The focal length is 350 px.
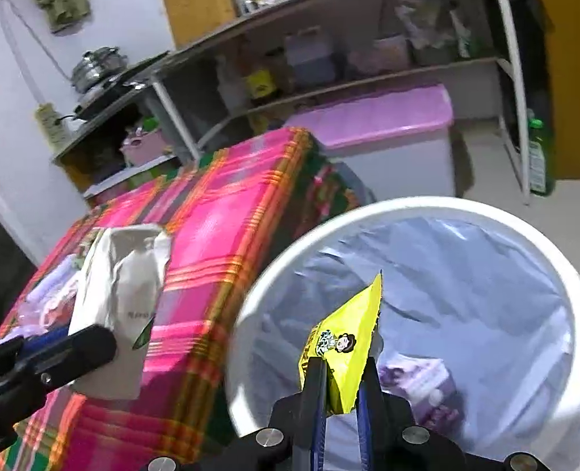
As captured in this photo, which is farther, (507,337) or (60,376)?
(507,337)

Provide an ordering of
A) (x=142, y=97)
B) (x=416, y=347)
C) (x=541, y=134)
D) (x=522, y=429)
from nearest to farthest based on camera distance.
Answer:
(x=522, y=429) → (x=416, y=347) → (x=541, y=134) → (x=142, y=97)

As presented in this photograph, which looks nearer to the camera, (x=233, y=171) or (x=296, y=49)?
(x=233, y=171)

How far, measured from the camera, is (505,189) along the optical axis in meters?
0.961

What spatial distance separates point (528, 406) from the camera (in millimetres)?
162

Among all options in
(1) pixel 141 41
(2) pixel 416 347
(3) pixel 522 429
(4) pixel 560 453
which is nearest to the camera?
(4) pixel 560 453

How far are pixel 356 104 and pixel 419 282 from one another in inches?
35.28

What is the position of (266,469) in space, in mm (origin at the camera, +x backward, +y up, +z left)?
(-67, -53, 7)

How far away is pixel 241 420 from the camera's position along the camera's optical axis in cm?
19.2

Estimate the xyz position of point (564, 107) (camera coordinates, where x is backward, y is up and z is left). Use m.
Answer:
(-0.727, 0.407, -0.761)

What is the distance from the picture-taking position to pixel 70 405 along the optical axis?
0.232 metres

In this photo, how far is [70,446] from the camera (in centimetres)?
19.6

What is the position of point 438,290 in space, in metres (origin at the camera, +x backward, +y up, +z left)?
(-0.300, -0.049, -0.137)

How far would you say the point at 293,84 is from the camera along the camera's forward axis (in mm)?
1224

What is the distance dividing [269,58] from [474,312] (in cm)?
118.9

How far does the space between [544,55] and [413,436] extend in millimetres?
1113

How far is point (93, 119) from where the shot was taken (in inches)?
45.19

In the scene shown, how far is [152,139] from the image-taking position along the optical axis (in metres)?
1.131

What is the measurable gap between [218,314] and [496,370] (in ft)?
0.742

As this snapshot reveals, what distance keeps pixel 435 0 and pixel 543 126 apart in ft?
1.616

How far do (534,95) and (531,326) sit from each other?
0.936m

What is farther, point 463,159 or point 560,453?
point 463,159

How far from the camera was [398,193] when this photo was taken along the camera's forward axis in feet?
3.112
